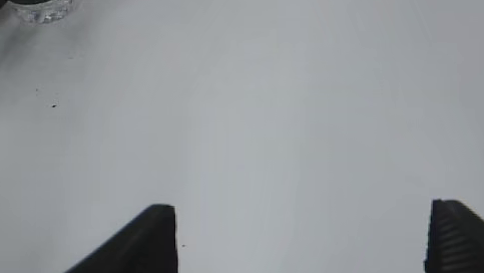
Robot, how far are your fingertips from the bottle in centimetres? Approx. 44.5 cm
